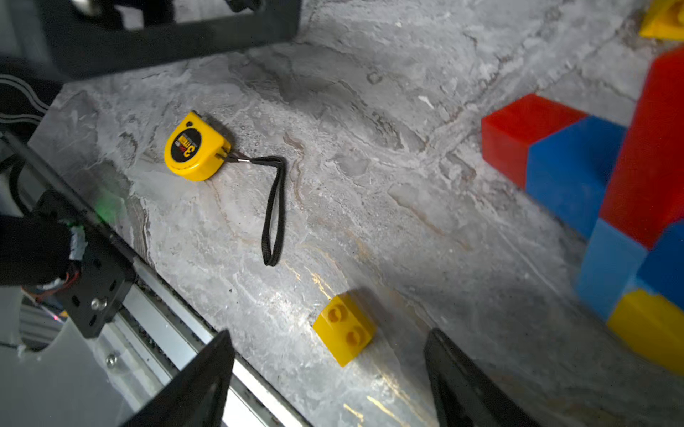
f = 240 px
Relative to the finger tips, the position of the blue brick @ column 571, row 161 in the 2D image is higher.
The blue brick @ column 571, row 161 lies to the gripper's right.
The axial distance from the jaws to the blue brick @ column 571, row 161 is 2 in.
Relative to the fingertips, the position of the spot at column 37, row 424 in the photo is lower.
